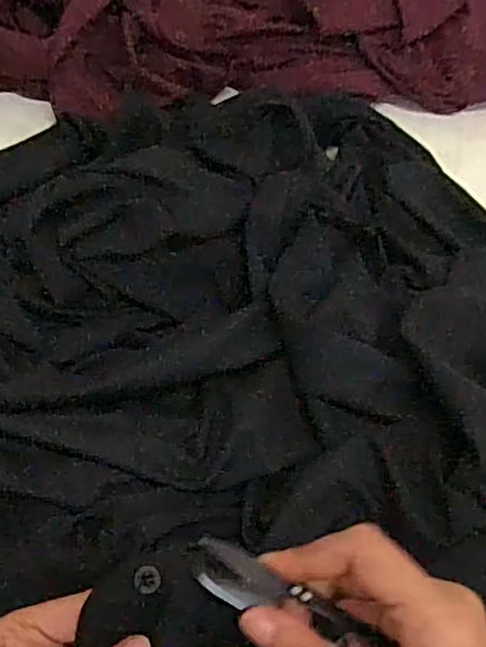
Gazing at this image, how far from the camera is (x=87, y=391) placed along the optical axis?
0.437 m

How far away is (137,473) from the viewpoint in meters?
0.400

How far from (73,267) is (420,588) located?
1.132 ft

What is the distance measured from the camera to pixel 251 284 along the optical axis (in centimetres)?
48.8

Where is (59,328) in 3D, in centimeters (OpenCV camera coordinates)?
(-13.3, 0.7, 45.7)

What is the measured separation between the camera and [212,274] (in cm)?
49.1

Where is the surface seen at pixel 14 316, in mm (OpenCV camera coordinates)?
(-165, -2, 455)

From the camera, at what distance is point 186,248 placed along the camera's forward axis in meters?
0.498

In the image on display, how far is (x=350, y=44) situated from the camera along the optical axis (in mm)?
795

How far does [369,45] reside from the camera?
79.2cm

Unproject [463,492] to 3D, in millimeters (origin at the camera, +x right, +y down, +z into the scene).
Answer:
(122, 97, 361)

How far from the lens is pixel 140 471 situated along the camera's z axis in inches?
15.82

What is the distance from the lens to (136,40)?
2.462ft
